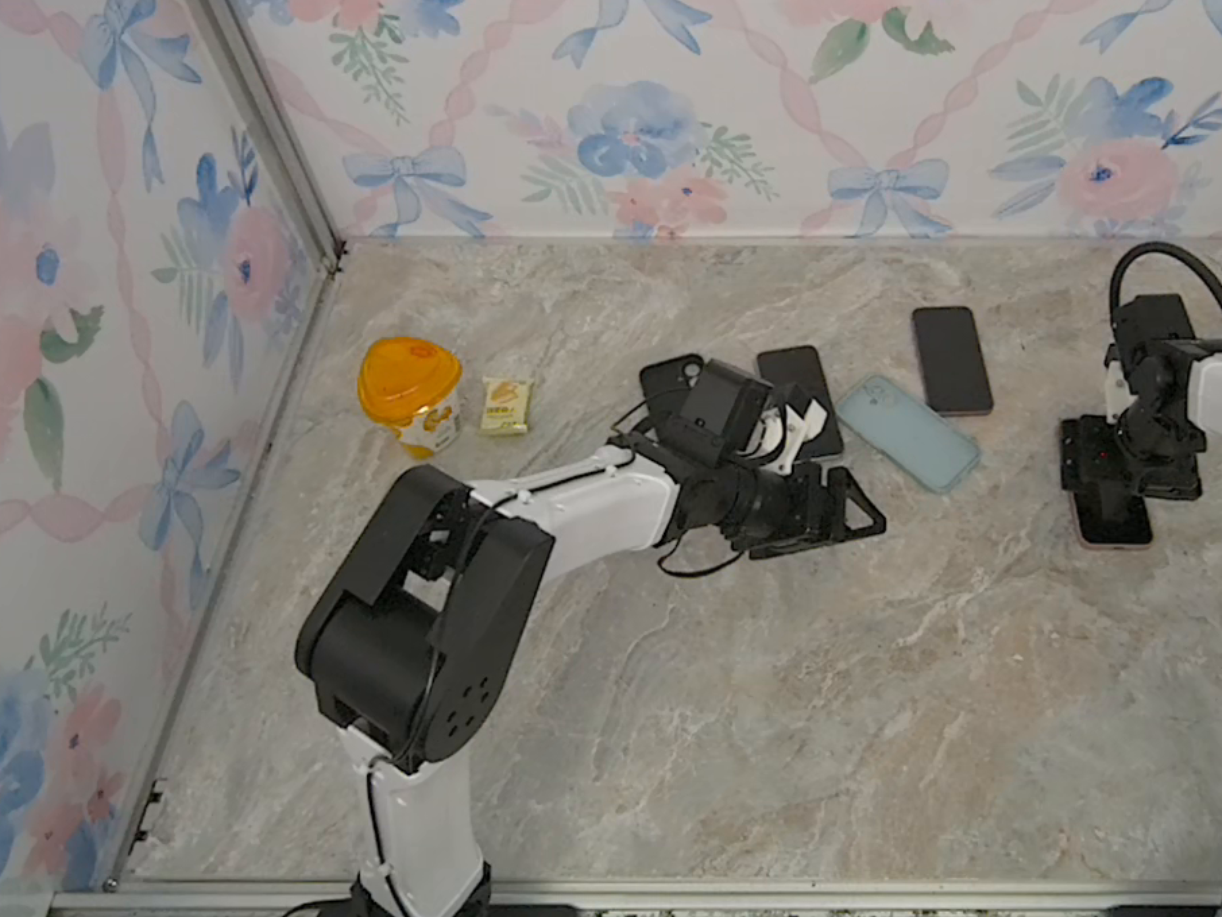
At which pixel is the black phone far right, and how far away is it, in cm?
(955, 380), 109.7 cm
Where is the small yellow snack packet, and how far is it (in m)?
(503, 405), 1.064 m
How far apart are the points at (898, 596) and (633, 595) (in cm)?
25.0
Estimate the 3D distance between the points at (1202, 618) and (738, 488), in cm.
46.7
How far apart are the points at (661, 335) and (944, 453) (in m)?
0.344
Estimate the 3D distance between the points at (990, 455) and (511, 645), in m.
0.664
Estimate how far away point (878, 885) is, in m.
0.807
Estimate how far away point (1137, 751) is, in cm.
86.1
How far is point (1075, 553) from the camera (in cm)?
97.7
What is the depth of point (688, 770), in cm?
84.8
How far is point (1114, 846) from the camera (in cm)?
81.2
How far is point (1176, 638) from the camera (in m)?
0.922
